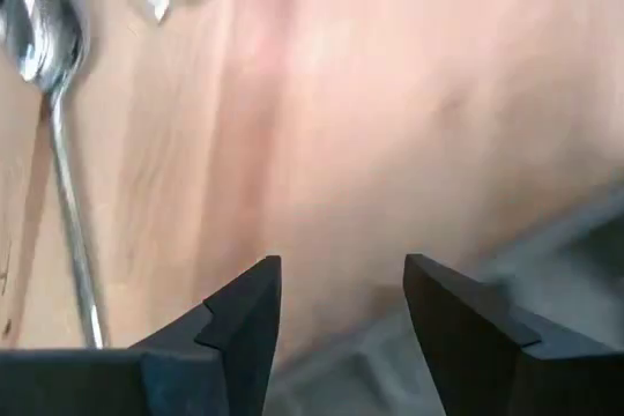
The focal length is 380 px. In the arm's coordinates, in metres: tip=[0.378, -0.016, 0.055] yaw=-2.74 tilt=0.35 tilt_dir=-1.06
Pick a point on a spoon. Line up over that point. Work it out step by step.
Spoon: at (41, 29)
Spot straight below the gripper: (341, 248)
Error right in the picture ≈ -0.143 m
Error up in the picture ≈ 0.104 m
Picture right, in the arm's axes = (cos(yaw), sin(yaw)) = (cos(-2.74), sin(-2.74)) = (-0.920, -0.391)
Picture up, in the arm's axes = (-sin(yaw), cos(yaw)) = (0.391, -0.920)
Move = error right · picture right + error up · picture up = -0.143 · (-0.920, -0.391) + 0.104 · (0.391, -0.920) = (0.172, -0.040) m
Target = tip + move = (0.378, -0.016) + (0.172, -0.040) = (0.550, -0.056) m
Distance to move = √(0.172² + (-0.040)²) = 0.177 m
Already lined up (within 0.02 m)? 0.177 ≥ 0.02, so no
